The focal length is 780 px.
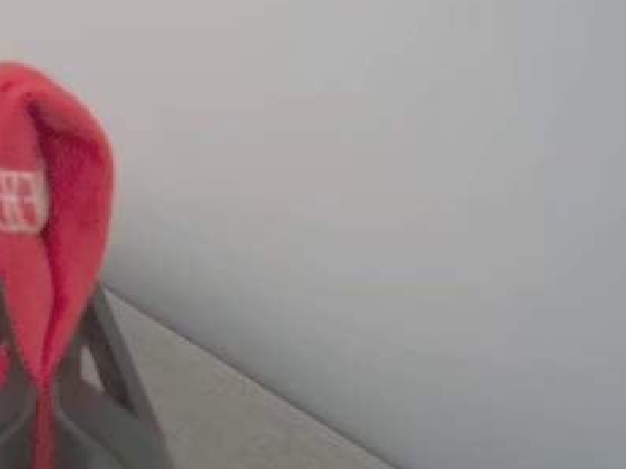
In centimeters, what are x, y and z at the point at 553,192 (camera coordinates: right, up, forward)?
(11.3, 2.2, 44.6)

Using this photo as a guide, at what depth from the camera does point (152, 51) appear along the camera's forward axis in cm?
45.4

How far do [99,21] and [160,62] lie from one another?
44 millimetres

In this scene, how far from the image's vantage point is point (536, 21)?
387 millimetres

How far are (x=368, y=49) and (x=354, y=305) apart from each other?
18.4 centimetres

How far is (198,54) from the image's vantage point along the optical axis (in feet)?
1.472

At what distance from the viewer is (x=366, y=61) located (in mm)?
426

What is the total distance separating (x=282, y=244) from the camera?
0.533 m

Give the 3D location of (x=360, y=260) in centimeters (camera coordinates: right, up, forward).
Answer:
(2.6, -1.6, 52.2)

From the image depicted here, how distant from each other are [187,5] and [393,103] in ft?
0.392

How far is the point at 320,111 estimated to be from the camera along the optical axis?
1.497 ft

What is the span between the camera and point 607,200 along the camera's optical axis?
0.435 meters

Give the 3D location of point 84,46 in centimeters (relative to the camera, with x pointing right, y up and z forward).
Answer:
(-13.2, 11.3, 45.5)

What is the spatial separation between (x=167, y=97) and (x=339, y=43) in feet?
0.375

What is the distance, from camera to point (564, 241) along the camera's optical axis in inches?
17.96

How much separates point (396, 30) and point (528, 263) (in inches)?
5.78

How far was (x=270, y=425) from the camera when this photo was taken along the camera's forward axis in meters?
0.431
